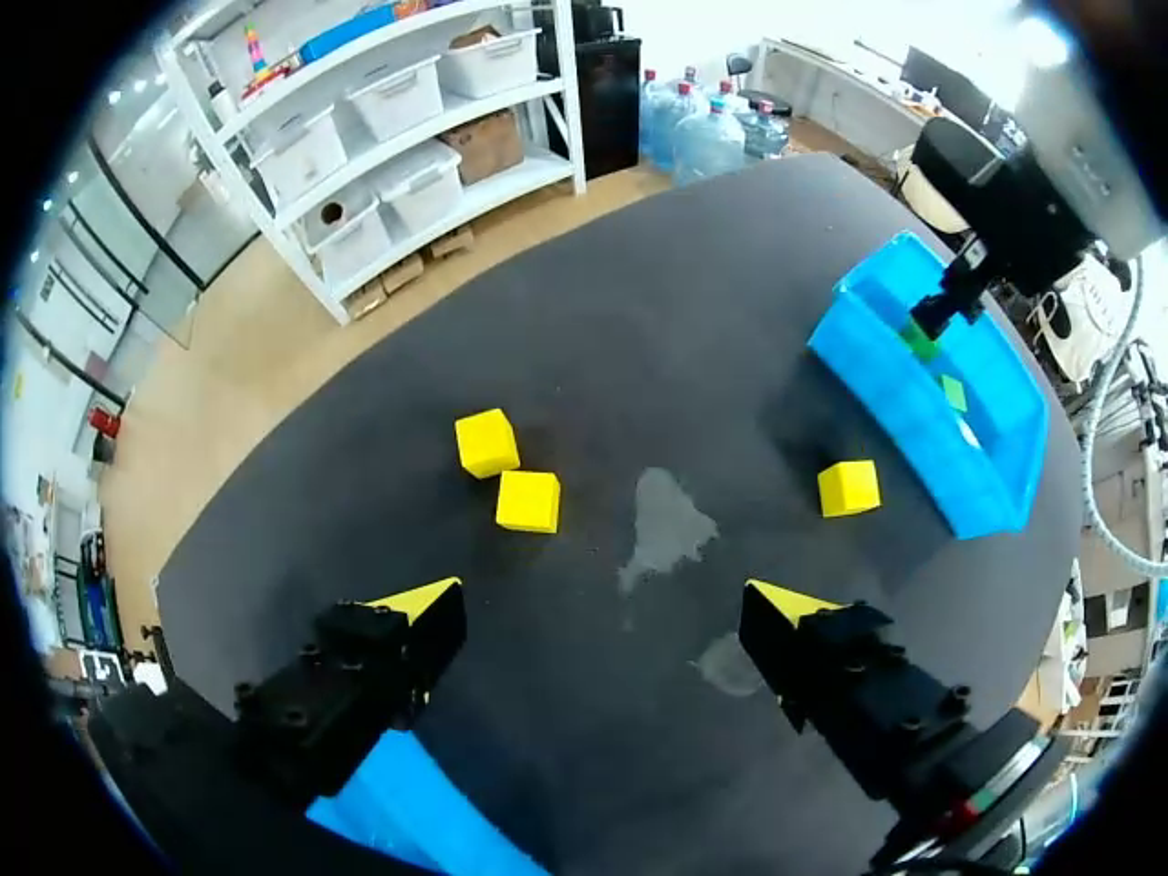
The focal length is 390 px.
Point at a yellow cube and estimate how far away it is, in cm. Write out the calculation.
Position in the image: (488, 451)
Edge pixels: (459, 452), (514, 436)
Size in the image = √((514 - 459)² + (452 - 436)²) = 57 px
Real size ≈ 3.5 cm
Depth = focal length · real size / size in the image = 390 · 3.5 / 57 = 23.9 cm
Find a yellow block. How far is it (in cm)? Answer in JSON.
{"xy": [849, 491], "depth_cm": 20.1}
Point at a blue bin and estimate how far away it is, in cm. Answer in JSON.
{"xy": [849, 342], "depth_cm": 22.7}
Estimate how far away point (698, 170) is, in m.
1.225
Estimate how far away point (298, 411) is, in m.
0.264
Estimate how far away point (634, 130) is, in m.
1.251
